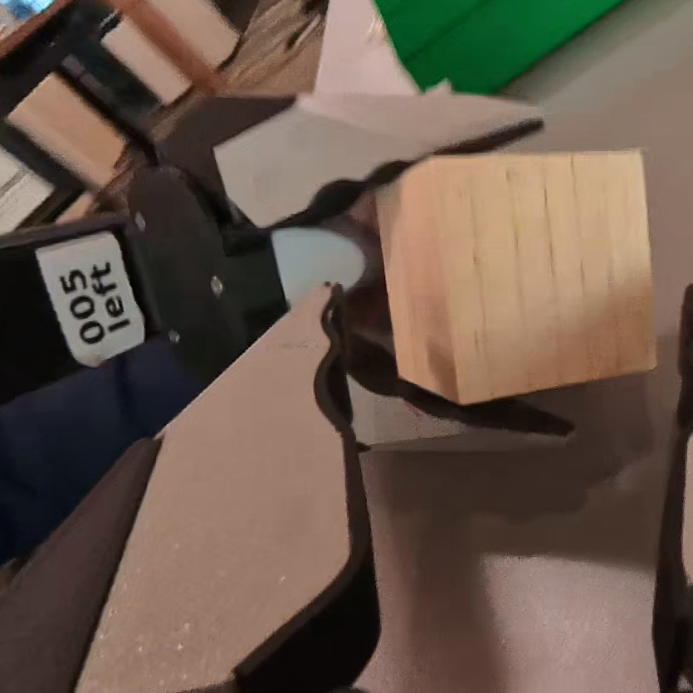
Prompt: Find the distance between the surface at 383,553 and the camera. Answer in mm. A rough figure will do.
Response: approximately 241 mm

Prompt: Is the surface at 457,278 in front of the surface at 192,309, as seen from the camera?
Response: yes

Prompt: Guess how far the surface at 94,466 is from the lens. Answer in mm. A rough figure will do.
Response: approximately 406 mm

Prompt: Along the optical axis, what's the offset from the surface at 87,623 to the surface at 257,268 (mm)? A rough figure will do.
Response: approximately 147 mm

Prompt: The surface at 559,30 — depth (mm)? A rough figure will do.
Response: approximately 387 mm

